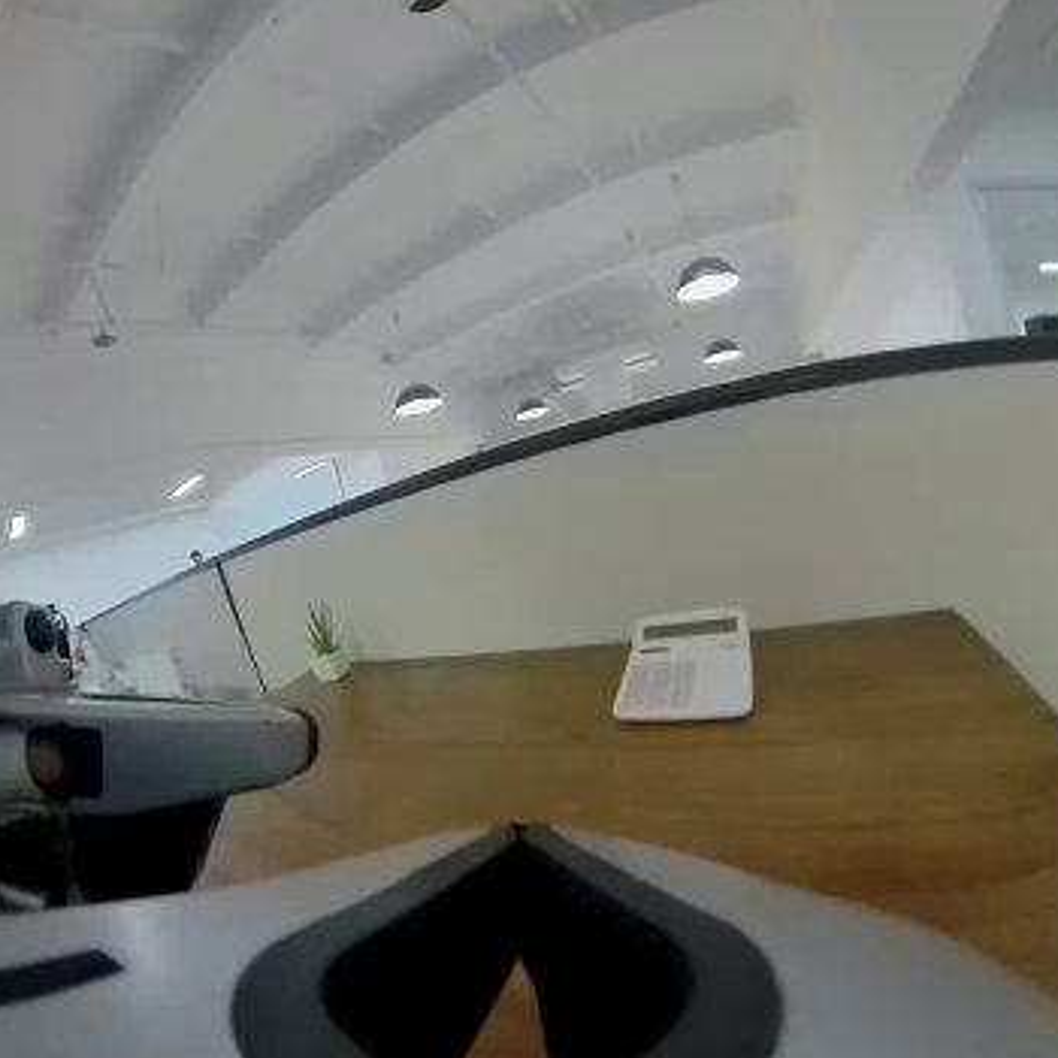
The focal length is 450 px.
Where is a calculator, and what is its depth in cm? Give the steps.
Position in the image: (690, 675)
Opposite edges: (628, 669), (751, 663)
Size in the image = √((751 - 628)² + (669 - 663)²) = 123 px
Real size ≈ 11.7 cm
Distance from the camera = focal length · real size / size in the image = 450 · 11.7 / 123 = 42.8 cm
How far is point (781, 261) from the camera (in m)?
3.767
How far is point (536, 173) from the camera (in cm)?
278.6
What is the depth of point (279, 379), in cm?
446.9
